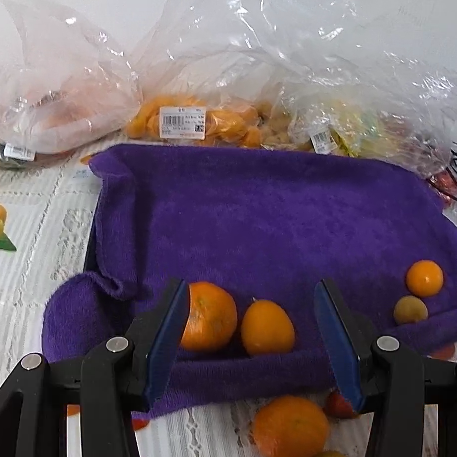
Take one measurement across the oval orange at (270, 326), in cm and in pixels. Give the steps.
Real size ≈ 3.1 cm
Endpoints: (240, 329), (293, 324)
Apparent size = sqrt((293 - 240)^2 + (329 - 324)^2) = 53 px
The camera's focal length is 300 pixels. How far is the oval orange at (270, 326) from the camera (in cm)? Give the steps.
Distance = focal length * real size / apparent size = 300 * 3.1 / 53 = 17.5 cm
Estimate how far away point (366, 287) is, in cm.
23.3
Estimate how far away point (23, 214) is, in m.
0.220
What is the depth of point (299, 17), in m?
0.363
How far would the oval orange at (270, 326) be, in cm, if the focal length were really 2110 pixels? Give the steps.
Distance = focal length * real size / apparent size = 2110 * 3.1 / 53 = 123.4 cm
